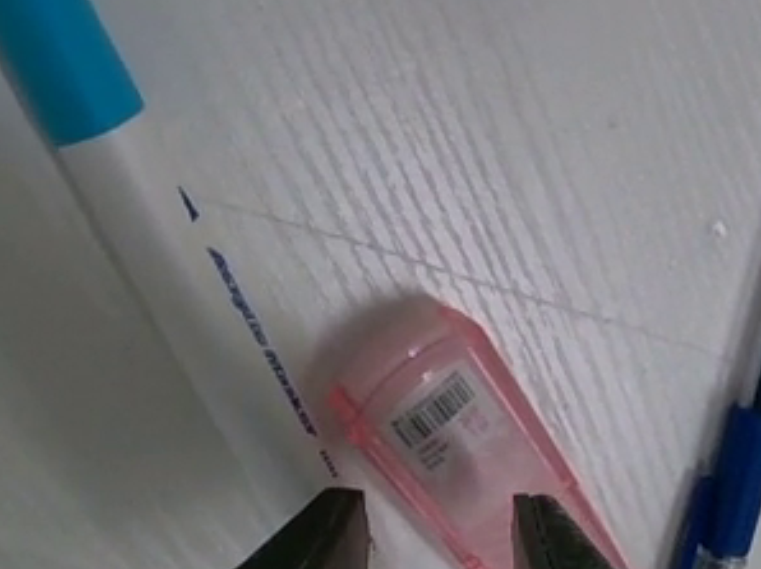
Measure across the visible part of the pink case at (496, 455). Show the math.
Actual span ≈ 2.6 cm
Opposite edges: (413, 509), (542, 426)
Span in the image = √((542 − 413)² + (509 − 426)²) = 153 px
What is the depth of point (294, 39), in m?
0.139
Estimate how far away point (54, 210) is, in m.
0.133
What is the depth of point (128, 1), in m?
0.129
